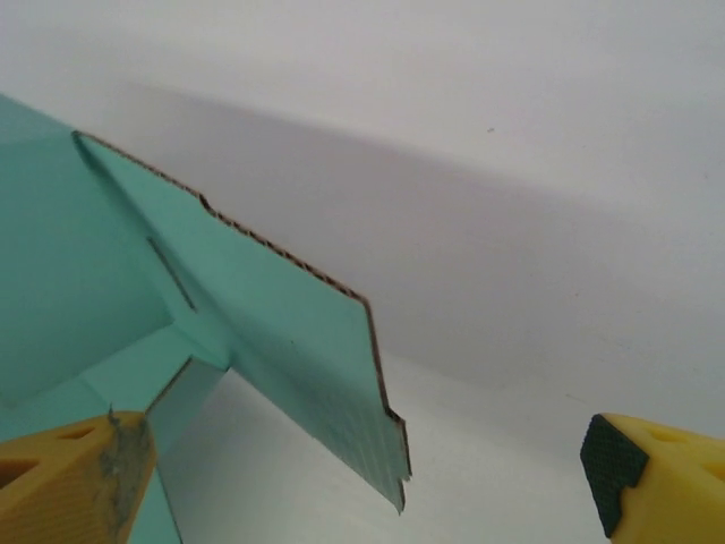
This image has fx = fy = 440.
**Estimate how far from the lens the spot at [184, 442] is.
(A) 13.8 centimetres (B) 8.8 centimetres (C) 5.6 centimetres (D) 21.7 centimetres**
(D) 21.7 centimetres

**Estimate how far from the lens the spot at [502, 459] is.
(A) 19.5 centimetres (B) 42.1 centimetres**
(A) 19.5 centimetres

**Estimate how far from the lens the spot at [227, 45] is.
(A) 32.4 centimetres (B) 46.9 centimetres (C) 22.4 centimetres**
(A) 32.4 centimetres

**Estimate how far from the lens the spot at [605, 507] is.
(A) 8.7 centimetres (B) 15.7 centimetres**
(A) 8.7 centimetres

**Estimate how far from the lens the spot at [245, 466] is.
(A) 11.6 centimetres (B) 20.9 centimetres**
(B) 20.9 centimetres

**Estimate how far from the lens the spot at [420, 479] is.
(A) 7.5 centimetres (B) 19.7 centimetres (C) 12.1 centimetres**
(B) 19.7 centimetres

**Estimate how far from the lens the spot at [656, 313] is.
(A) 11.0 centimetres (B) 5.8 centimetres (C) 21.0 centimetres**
(C) 21.0 centimetres

